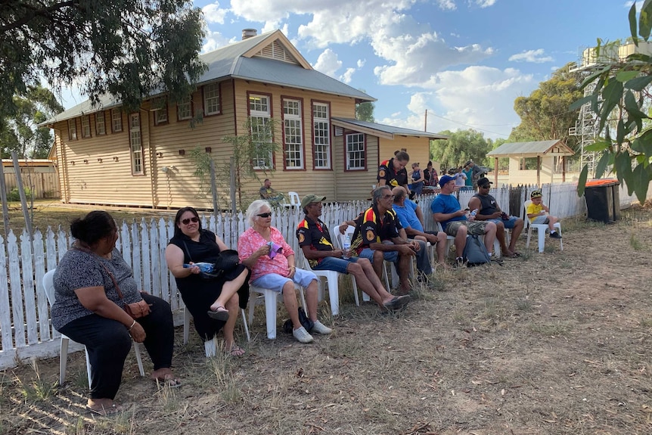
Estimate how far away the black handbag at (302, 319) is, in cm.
429.3
